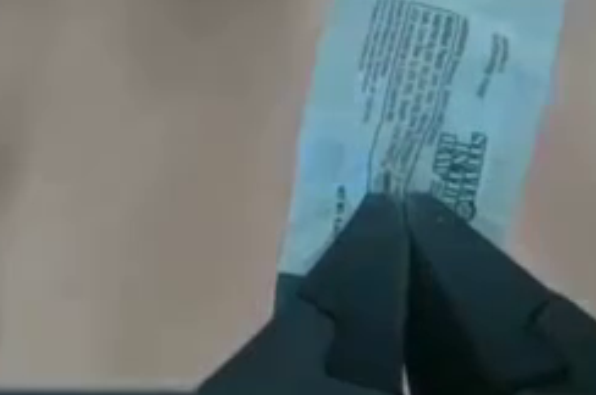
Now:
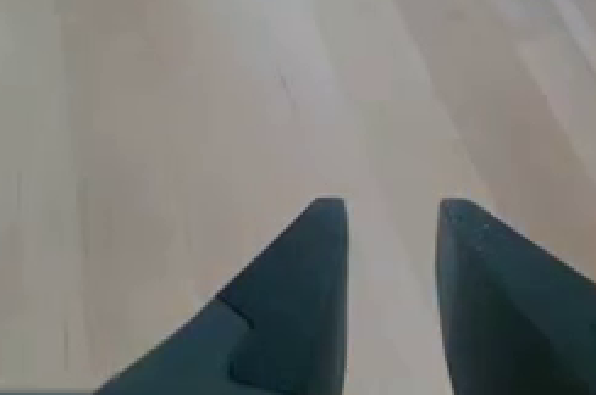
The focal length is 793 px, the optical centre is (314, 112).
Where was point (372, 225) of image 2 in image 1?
out of view
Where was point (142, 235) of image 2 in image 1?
out of view
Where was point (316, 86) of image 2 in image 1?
out of view
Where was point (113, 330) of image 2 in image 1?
out of view
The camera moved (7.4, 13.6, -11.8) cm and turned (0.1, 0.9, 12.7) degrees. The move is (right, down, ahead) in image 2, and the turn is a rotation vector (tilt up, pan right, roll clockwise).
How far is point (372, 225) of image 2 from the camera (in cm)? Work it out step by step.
In image 1: out of view, so can't triangulate
Depth by eye ≈ 36.1 cm
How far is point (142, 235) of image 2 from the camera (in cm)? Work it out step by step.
In image 1: out of view, so can't triangulate
Depth by eye ≈ 36.6 cm
